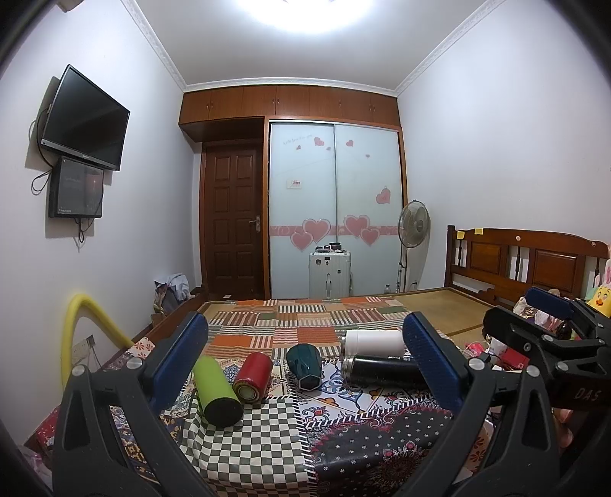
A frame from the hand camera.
camera-to-point at <140, 271> distance ... 155 centimetres
the point at <331, 177> observed depth ... 237 centimetres
the point at <283, 288>–the point at <420, 326> distance ... 237 centimetres
